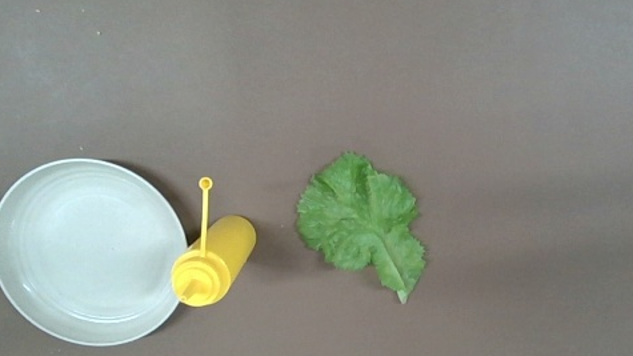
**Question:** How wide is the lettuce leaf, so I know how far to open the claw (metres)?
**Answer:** 0.147 m

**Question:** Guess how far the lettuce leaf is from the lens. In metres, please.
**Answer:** 0.539 m

